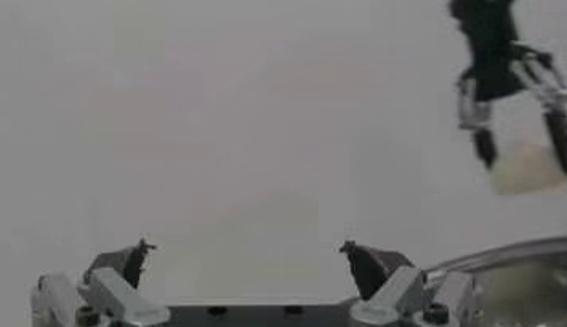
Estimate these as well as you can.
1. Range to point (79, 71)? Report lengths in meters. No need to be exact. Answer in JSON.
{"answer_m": 0.69}
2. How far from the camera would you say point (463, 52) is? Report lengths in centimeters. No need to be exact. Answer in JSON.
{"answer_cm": 88}
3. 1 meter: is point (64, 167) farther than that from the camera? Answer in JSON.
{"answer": false}
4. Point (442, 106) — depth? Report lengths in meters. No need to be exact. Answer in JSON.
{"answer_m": 0.86}
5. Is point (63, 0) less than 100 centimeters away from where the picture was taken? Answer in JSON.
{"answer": true}
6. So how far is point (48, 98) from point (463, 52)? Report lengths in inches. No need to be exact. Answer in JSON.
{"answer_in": 25}
